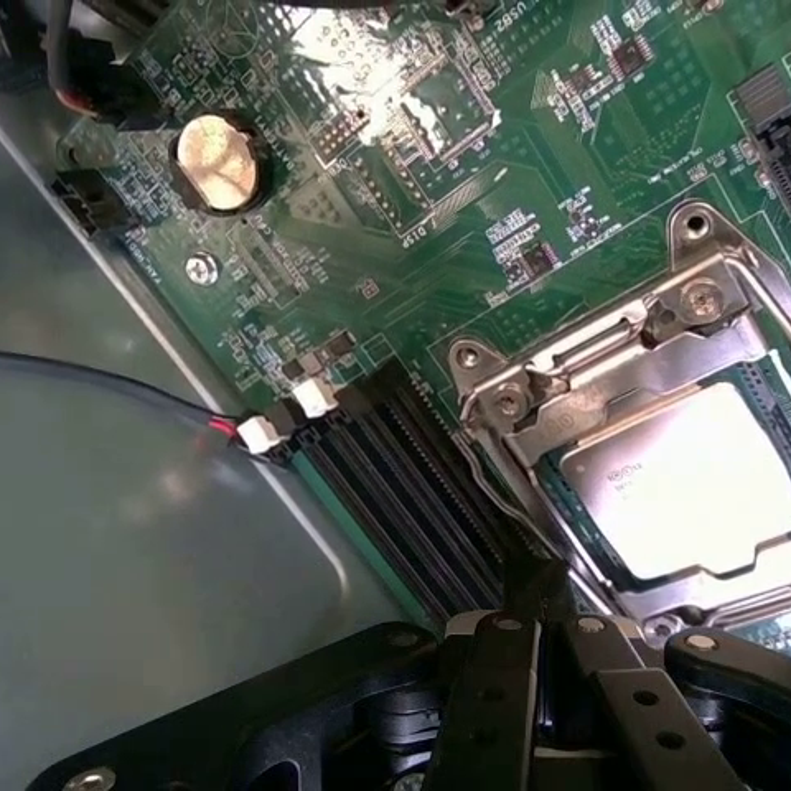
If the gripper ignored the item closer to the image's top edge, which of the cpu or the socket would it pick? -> the cpu
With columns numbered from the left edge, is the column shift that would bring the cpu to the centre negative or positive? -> negative
